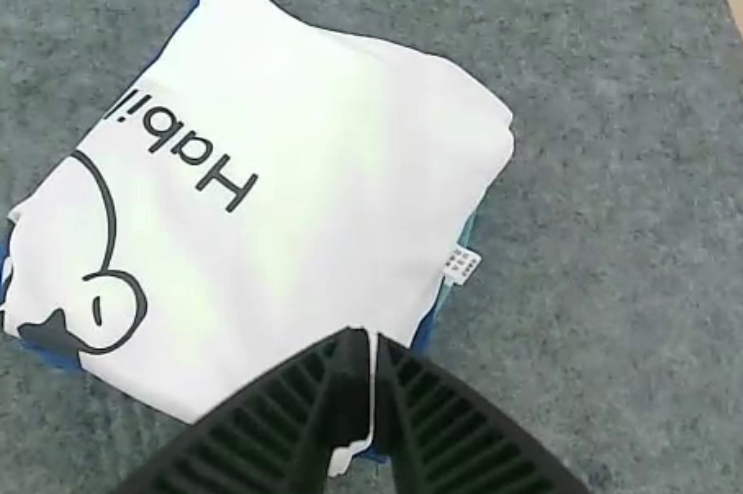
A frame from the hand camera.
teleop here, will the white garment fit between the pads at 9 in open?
yes

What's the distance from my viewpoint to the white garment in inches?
11 in

